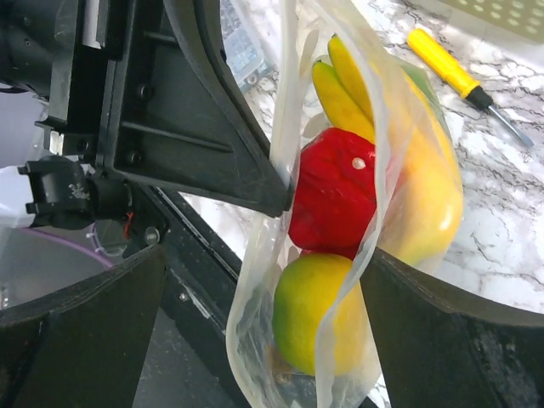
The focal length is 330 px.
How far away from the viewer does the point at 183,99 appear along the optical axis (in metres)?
0.15

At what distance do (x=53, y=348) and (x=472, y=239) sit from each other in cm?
32.7

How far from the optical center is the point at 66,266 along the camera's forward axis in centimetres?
59.8

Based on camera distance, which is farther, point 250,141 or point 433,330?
point 250,141

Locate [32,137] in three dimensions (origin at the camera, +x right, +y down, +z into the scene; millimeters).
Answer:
(-478, -135, 652)

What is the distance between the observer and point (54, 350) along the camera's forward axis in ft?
0.24

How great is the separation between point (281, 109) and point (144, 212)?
413mm

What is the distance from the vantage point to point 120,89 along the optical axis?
0.14 meters

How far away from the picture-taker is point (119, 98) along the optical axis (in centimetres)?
13.9

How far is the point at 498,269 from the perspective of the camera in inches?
11.59

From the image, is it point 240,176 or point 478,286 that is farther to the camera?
point 478,286

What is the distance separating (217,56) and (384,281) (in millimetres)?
122

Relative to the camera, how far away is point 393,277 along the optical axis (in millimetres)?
101

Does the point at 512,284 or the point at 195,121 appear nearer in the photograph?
the point at 195,121

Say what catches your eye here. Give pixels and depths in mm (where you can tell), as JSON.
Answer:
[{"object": "yellow-and-black stick", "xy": [455, 72], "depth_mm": 292}, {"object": "banana", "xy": [340, 76]}, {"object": "hanging bag", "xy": [255, 357]}, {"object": "green-yellow lemon", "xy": [310, 310], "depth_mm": 172}]

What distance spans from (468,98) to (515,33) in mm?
65

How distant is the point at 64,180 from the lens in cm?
40.8

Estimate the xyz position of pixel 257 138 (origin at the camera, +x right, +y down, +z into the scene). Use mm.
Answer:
(-8, -30, 149)
